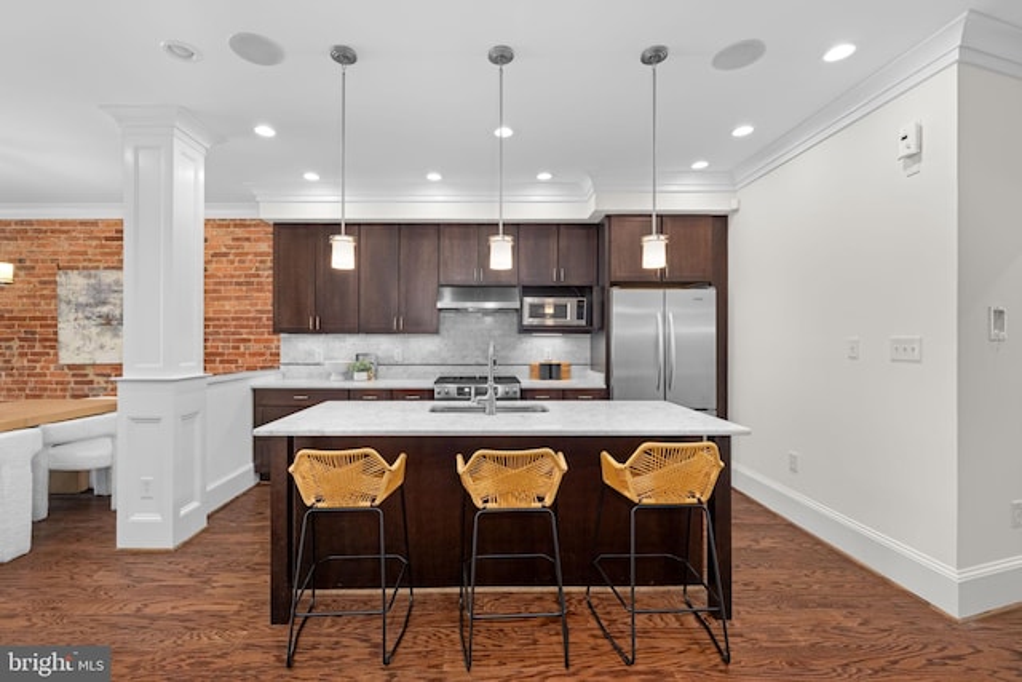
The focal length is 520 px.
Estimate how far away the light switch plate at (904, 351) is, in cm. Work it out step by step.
Edge pixels: (890, 349), (922, 349)
Physical span ~ 16.3 cm
Span in the image = 922 - 890 = 32 px
Distance from the camera = focal length * physical span / span in the image = 520 * 16.3 / 32 = 264.9 cm
